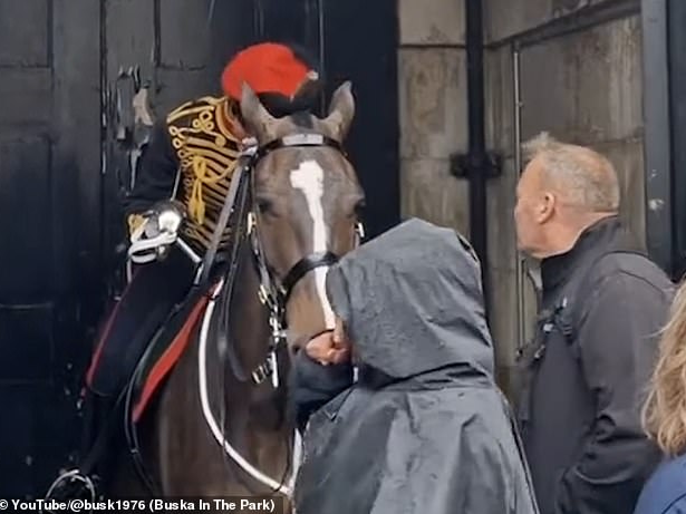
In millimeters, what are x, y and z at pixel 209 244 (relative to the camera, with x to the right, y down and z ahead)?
(-420, -38, 10047)

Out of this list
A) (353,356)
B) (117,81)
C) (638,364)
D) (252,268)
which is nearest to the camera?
(353,356)

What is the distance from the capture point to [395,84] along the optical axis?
12925 mm

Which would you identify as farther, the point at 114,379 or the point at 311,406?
the point at 114,379

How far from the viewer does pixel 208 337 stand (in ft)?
29.7

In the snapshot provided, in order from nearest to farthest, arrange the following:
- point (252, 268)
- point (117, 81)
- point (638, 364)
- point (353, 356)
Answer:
point (353, 356), point (638, 364), point (252, 268), point (117, 81)

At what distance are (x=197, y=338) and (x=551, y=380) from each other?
2450 millimetres

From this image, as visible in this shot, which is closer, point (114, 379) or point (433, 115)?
point (114, 379)

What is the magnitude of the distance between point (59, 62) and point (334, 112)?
11.4 feet

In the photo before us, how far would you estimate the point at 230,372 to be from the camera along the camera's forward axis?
8.82m

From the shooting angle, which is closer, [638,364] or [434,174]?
[638,364]

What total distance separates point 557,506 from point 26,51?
20.4 ft

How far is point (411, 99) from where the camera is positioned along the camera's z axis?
13.0 meters

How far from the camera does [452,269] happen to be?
5116 mm

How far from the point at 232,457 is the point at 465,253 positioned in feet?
12.0

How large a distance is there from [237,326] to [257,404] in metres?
0.23

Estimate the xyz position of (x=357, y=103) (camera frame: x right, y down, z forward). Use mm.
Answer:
(58, -619, 12888)

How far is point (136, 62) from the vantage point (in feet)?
41.6

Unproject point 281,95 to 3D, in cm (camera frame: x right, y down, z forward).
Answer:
(-18, -48, 951)

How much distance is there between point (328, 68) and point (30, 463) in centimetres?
204

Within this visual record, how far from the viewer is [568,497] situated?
656 centimetres

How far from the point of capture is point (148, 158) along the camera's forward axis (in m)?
10.7

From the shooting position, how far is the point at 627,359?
6447 millimetres
